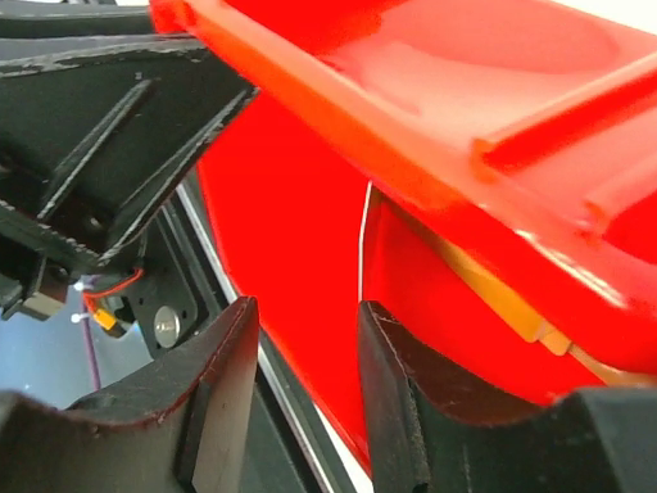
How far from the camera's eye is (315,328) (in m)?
0.176

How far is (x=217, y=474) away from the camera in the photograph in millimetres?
91

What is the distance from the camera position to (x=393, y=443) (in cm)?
9.2

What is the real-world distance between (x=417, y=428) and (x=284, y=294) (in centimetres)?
11.8

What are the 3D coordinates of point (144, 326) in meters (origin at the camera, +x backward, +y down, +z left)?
(-0.386, 0.062, 0.142)

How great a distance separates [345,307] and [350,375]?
0.089 ft

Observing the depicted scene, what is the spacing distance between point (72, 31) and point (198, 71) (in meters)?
0.040

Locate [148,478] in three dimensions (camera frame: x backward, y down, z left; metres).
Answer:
(-0.054, 0.025, 0.019)

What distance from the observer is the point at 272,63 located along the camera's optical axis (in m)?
0.083

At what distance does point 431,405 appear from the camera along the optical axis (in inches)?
2.86

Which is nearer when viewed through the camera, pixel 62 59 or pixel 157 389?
pixel 157 389

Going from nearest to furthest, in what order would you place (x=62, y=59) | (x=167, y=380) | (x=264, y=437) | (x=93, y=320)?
(x=167, y=380), (x=62, y=59), (x=264, y=437), (x=93, y=320)

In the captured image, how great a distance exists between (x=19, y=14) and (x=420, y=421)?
14.7 centimetres

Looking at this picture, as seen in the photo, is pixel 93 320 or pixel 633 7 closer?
pixel 633 7

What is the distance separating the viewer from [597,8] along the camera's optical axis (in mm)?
204

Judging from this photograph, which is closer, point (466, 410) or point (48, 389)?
point (466, 410)

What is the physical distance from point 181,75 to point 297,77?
67mm

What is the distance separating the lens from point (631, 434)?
0.107ft

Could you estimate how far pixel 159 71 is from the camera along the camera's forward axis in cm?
13.1

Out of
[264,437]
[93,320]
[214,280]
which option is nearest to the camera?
[264,437]

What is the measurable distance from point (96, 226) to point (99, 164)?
19 millimetres

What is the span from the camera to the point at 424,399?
0.249 ft

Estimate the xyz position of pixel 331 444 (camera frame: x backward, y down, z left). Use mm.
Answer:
(-280, 110, -2)
